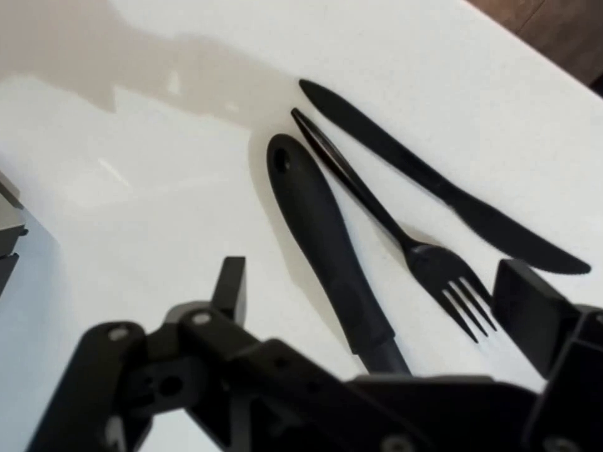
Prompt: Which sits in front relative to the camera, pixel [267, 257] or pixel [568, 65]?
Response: Pixel [267, 257]

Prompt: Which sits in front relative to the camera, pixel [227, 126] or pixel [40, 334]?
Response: Pixel [227, 126]

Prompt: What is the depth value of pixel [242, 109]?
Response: 10.0 in

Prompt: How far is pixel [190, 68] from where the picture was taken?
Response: 10.2 in

